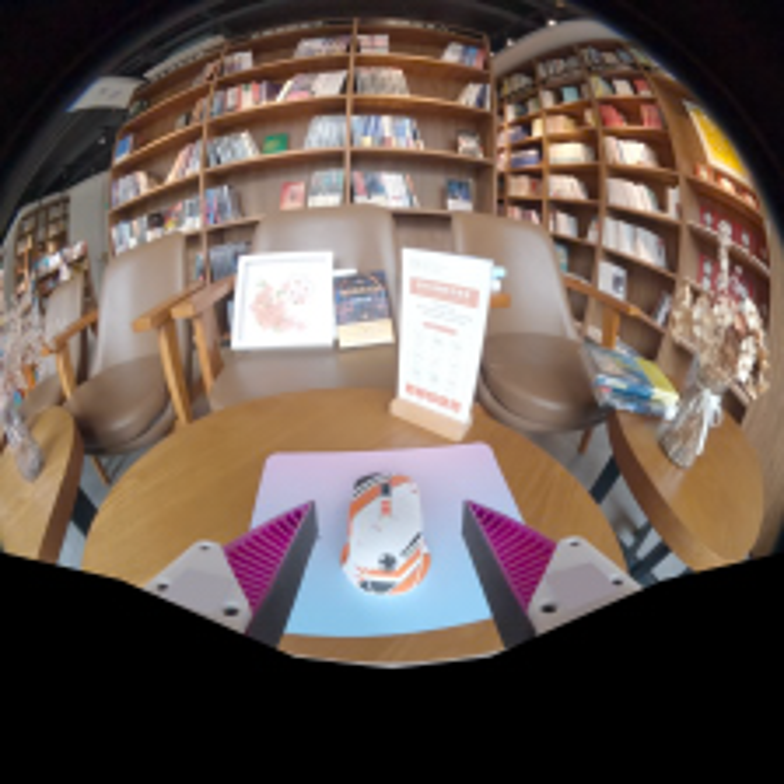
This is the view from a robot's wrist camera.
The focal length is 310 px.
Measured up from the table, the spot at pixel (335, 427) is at 0.0 inches.
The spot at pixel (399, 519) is 1.6 inches above the table.
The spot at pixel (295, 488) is 0.0 inches above the table.
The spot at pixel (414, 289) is 6.5 inches above the table.
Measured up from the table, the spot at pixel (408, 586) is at 0.7 inches.
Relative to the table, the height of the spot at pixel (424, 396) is 1.3 inches.
